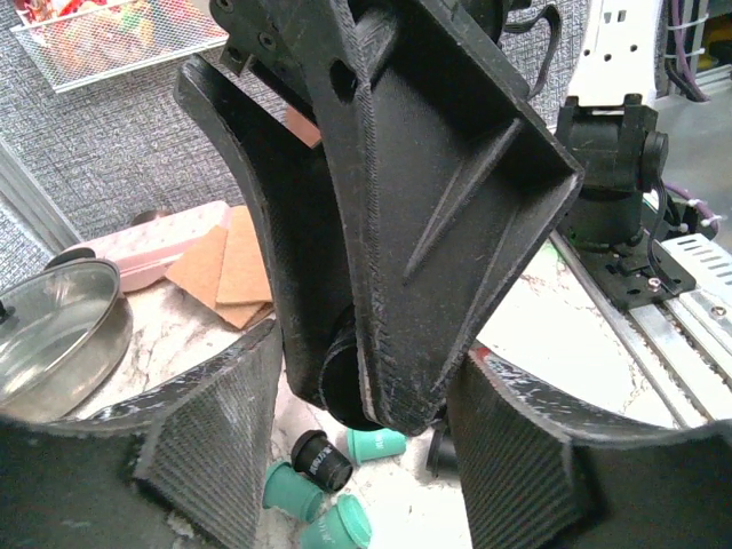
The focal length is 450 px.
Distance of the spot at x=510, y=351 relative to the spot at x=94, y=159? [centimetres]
69.8 cm
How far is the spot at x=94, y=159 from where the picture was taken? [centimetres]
71.5 cm
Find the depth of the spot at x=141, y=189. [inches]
29.7 in
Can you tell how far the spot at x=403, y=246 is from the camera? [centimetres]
10.9 cm
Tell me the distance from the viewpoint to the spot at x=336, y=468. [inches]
13.1 in
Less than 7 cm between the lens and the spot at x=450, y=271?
no
